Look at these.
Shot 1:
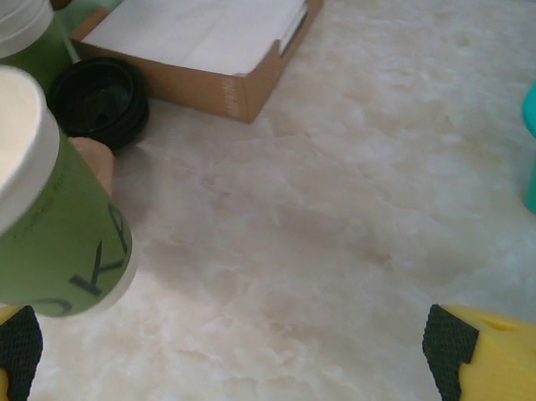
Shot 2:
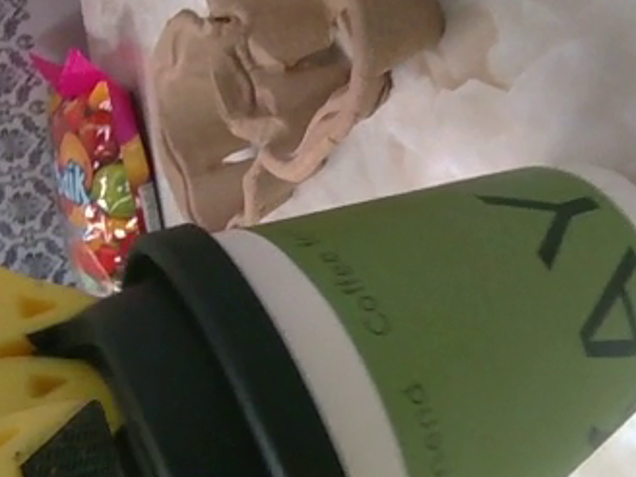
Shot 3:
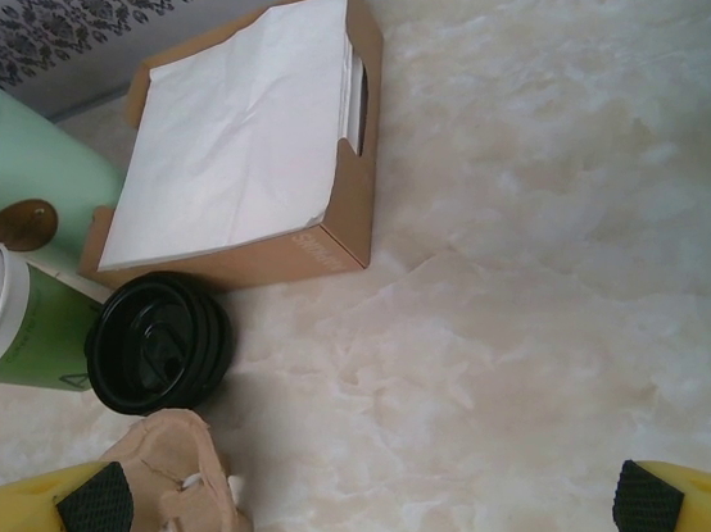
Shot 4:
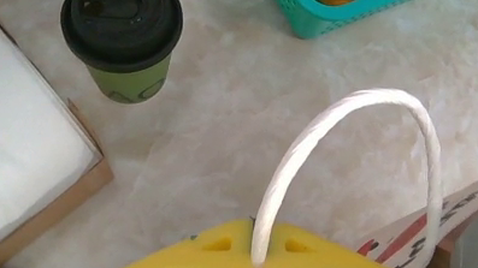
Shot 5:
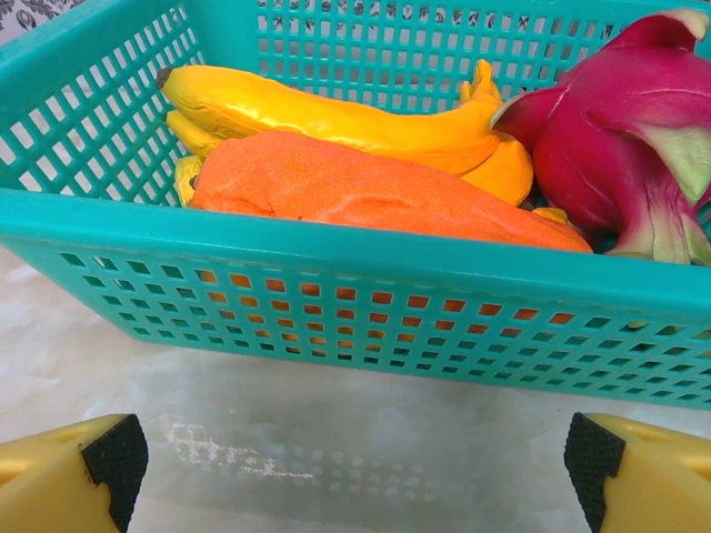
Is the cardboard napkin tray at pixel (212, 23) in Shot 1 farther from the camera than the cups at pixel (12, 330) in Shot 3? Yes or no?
yes
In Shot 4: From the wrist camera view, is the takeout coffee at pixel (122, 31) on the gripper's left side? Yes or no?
yes
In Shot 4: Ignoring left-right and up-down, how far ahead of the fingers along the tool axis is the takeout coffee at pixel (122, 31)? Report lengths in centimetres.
24.5
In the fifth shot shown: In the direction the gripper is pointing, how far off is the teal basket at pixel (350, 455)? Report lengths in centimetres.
5.3
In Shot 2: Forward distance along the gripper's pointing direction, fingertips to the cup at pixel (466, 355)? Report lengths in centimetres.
3.3
